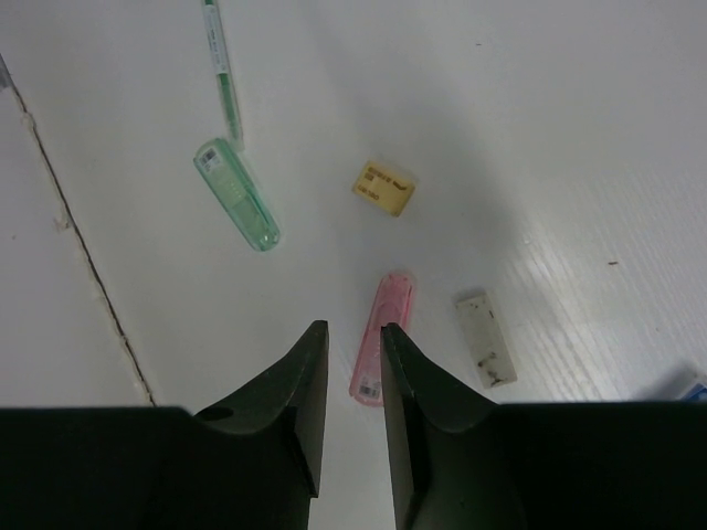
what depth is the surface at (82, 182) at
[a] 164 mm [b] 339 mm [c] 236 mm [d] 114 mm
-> [b]
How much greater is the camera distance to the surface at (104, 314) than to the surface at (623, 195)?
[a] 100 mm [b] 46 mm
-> [a]
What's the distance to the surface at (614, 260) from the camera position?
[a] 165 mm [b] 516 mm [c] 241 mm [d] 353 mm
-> [c]
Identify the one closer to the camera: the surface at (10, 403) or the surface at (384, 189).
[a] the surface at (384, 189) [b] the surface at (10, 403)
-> [a]
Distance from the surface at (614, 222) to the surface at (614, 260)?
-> 21 mm
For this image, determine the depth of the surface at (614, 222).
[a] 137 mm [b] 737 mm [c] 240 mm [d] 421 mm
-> [c]
